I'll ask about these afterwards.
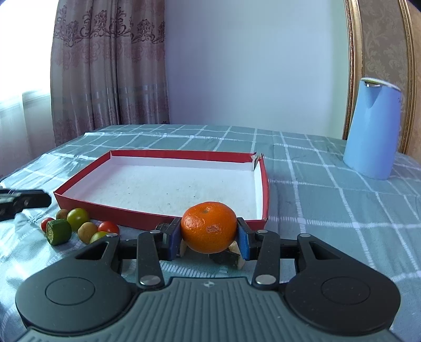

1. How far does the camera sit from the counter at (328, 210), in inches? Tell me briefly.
Looks like 10.5 inches.
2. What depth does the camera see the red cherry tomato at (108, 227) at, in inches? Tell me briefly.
Depth: 8.3 inches.
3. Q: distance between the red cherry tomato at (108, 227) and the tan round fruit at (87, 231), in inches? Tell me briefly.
Roughly 1.1 inches in a straight line.
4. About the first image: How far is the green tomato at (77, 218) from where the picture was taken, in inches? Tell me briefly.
Close to 8.6 inches.
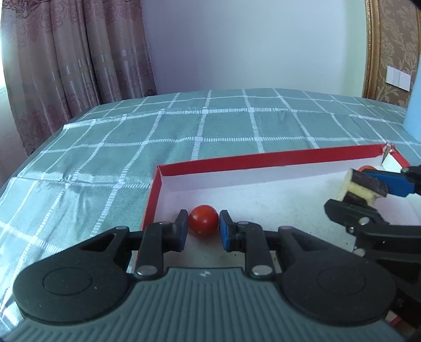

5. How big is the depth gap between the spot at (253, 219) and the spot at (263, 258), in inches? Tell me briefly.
About 4.3 inches further away.
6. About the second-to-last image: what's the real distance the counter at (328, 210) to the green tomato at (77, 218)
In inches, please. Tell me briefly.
Straight line: 14.5 inches.
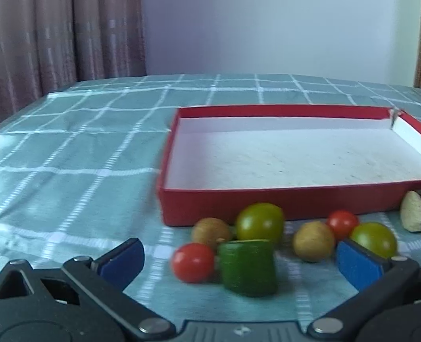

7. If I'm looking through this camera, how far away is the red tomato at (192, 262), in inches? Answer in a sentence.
It's about 7.0 inches away.
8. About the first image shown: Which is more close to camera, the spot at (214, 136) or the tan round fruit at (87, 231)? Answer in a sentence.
The tan round fruit at (87, 231) is closer.
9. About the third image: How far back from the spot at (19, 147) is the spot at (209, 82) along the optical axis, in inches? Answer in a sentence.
The spot at (209, 82) is farther by 10.4 inches.
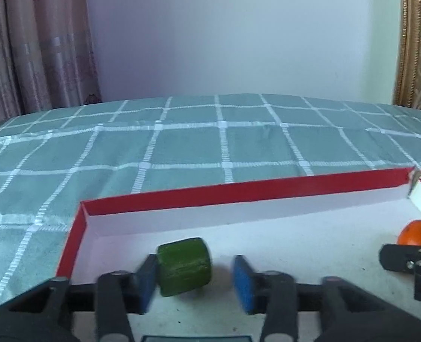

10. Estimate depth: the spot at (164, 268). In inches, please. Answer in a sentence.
The spot at (164, 268) sits about 5.5 inches away.
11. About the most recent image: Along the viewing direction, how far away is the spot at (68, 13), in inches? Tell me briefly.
38.0 inches.
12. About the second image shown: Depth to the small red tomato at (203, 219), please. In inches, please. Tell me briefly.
Somewhere near 5.7 inches.
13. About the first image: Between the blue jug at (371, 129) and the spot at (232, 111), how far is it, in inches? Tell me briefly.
About 38.8 inches apart.
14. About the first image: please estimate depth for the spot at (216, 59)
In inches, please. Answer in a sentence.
The depth is 44.7 inches.
